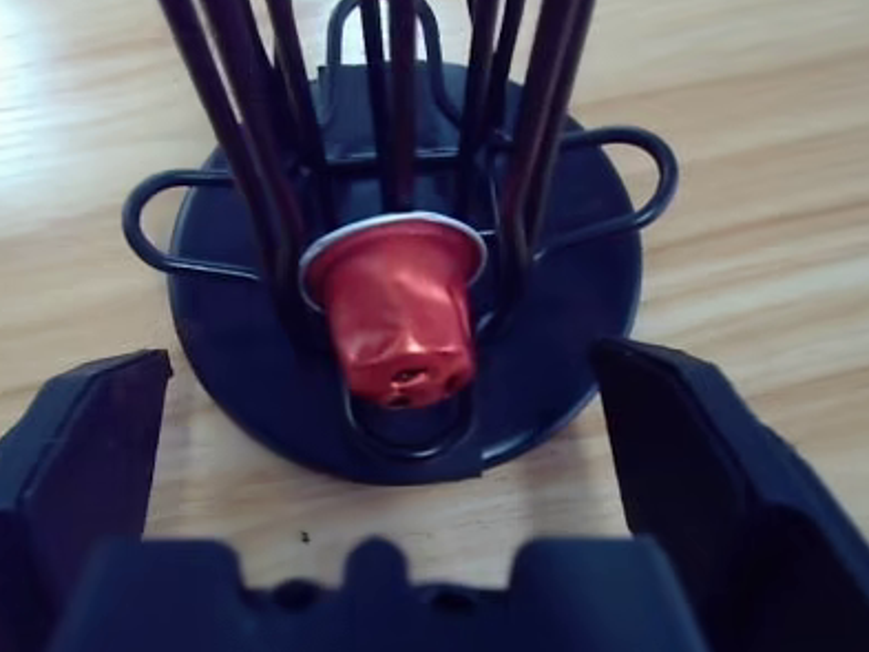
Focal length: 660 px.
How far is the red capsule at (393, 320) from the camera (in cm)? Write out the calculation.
True span ≈ 3.4 cm
Endpoints: (393, 215), (393, 407)
Span in pixels = 407 − 215 = 192 px
Depth = focal length × true span / span in pixels = 660 × 3.4 / 192 = 11.7 cm
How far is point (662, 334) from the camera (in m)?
0.15
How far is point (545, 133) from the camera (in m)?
0.09
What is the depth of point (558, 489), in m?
0.14
